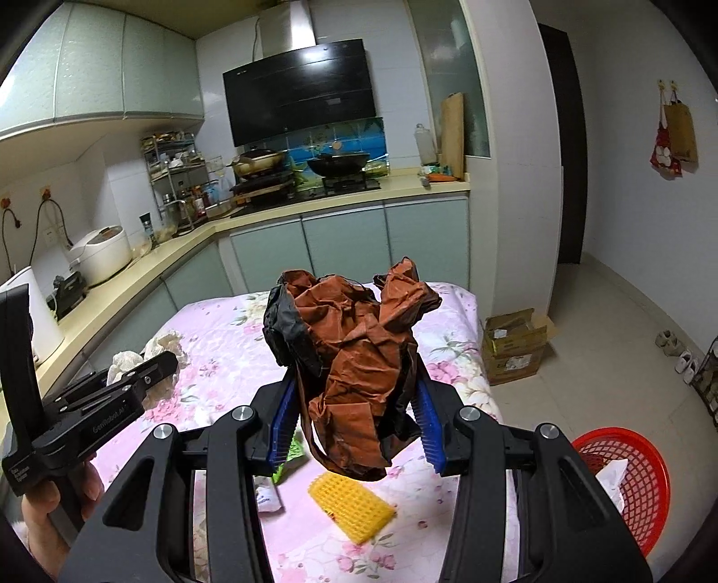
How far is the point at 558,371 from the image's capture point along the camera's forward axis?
1006 mm

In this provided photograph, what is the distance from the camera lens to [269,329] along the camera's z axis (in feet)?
0.328

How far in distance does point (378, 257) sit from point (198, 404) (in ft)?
3.317

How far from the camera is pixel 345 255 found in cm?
123.2

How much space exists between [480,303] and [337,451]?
4.055 feet

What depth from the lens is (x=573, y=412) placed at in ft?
2.614

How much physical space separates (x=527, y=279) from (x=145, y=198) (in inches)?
73.61

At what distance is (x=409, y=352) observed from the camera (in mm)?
96

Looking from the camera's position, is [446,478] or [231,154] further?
[231,154]

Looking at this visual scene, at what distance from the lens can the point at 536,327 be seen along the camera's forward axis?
0.990 meters

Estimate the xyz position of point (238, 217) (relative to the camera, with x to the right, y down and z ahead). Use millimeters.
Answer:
(-556, -367, 1184)

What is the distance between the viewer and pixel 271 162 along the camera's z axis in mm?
1215

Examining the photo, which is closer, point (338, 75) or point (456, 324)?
point (456, 324)

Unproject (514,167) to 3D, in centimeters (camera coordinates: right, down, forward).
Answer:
(55.0, -44.2, 77.3)

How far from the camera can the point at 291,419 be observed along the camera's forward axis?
0.281ft

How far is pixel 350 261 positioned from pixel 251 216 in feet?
1.625

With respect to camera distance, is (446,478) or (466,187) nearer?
(446,478)

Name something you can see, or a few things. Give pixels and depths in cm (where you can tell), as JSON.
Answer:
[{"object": "cardboard box", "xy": [516, 345], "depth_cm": 95.5}, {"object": "red basket", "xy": [646, 489]}, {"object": "white wrapper", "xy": [268, 494], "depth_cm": 20.3}, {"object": "green scrap", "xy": [292, 453]}]
